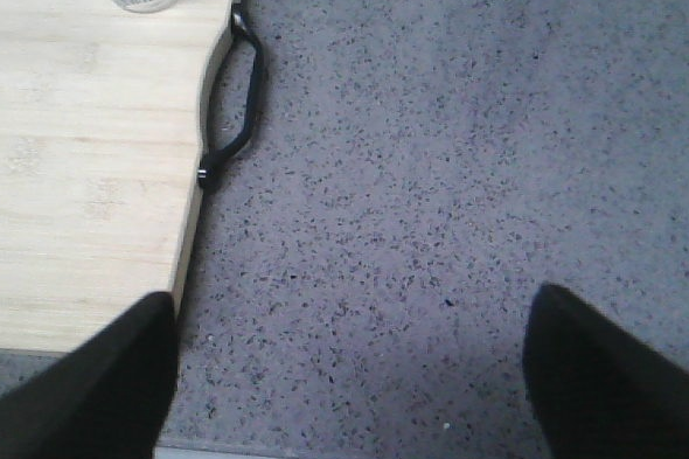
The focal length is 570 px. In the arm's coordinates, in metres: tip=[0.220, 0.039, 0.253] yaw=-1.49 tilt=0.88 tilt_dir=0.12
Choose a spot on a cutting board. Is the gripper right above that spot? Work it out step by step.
Cutting board: pixel (96, 87)
Where the gripper would land: (380, 417)
Gap right in the image ≈ -0.139 m
Gap up in the image ≈ 0.158 m
Image right, in the arm's axes = (cos(yaw), sin(yaw)) = (cos(-1.49), sin(-1.49)) = (0.081, -0.997)
Image up, in the arm's axes = (-sin(yaw), cos(yaw)) = (0.997, 0.081)
Move = gap right * image right + gap up * image up = -0.139 * (0.081, -0.997) + 0.158 * (0.997, 0.081) = (0.146, 0.151) m
Goal = tip + move = (0.220, 0.039) + (0.146, 0.151) = (0.366, 0.190) m
Distance to move = sqrt(0.146^2 + 0.151^2) = 0.210 m
Lined up (within 0.02 m)? 0.210 >= 0.02, so no
